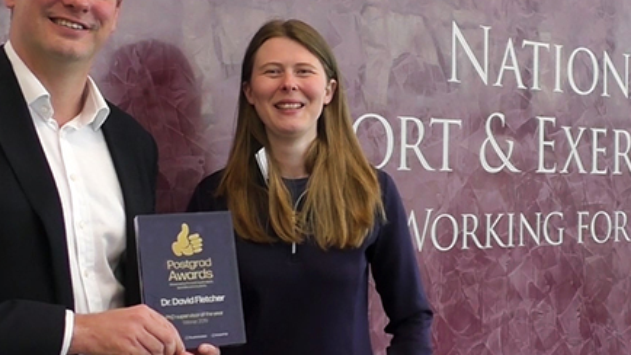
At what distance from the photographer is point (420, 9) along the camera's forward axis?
2.67 metres

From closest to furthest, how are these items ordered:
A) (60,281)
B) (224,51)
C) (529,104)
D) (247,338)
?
(60,281) → (247,338) → (224,51) → (529,104)

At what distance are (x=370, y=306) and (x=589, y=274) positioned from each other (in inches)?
33.7

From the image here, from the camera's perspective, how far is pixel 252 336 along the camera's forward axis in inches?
77.9

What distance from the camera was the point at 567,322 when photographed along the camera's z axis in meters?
2.99

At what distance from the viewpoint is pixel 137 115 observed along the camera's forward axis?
2205 millimetres

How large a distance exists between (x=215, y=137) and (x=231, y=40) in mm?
224

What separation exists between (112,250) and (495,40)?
4.65 feet

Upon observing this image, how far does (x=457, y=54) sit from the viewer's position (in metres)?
2.74

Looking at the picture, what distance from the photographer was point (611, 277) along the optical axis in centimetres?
312

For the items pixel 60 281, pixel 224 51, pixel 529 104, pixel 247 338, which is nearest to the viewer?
pixel 60 281

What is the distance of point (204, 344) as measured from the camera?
5.65 feet

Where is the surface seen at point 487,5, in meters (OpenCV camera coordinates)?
(0.47, -0.47, 2.81)

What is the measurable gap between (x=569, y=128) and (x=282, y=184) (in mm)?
1301

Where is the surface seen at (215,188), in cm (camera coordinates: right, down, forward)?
(-20, 2, 207)

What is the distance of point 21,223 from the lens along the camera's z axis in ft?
5.43

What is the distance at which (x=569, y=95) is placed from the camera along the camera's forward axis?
301 cm

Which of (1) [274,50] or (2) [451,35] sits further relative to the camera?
(2) [451,35]

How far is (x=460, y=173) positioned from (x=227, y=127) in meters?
0.71

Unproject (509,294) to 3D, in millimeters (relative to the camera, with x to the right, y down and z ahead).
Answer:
(540, 326, 2848)

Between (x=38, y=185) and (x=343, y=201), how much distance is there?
1.94 ft

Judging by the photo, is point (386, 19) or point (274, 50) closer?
point (274, 50)

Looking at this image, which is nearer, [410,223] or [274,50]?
[274,50]
